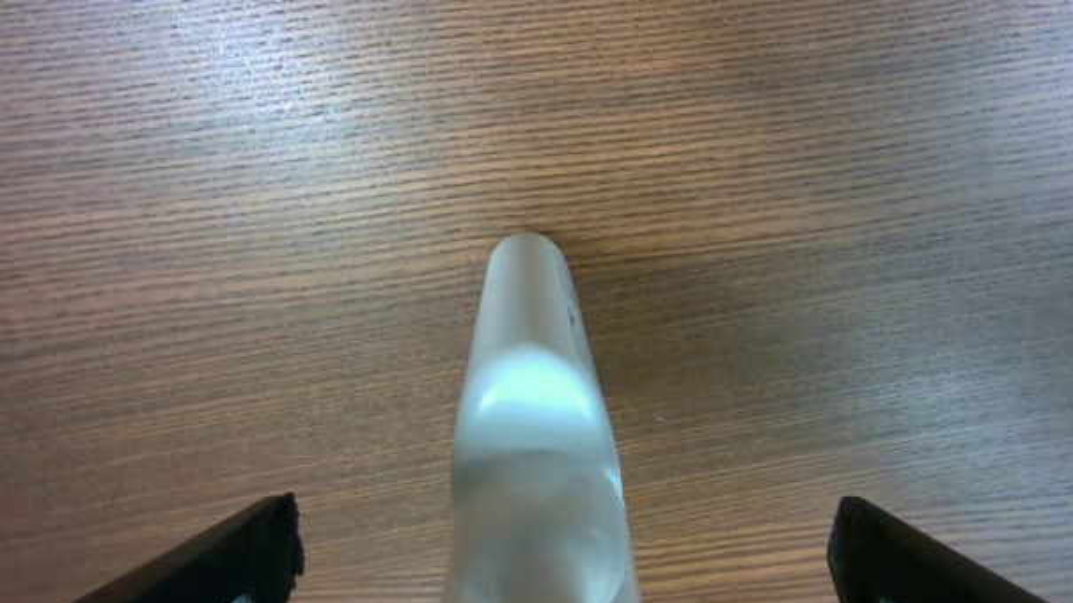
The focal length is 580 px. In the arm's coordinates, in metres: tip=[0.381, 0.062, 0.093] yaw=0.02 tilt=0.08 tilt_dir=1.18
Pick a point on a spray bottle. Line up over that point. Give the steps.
Spray bottle: pixel (515, 437)
Going straight down, the gripper lands at: (557, 301)
Gap right in the picture ≈ -0.009 m
Gap up in the picture ≈ 0.012 m, after correcting for the viewing angle (in raw pixels, the point is below the landing spot)
Picture right, in the arm's axes = (cos(yaw), sin(yaw)) = (cos(0.02), sin(0.02)) = (1.000, 0.020)
Picture up, in the arm's axes = (-sin(yaw), cos(yaw)) = (-0.020, 1.000)
Move = gap right × picture right + gap up × picture up = -0.009 × (1.000, 0.020) + 0.012 × (-0.020, 1.000) = (-0.009, 0.012) m
Goal = tip + move = (0.381, 0.062) + (-0.009, 0.012) = (0.372, 0.074) m
Distance to move = √((-0.009)² + 0.012²) = 0.015 m
Lined up already (within 0.02 m)? 0.015 < 0.02, so yes
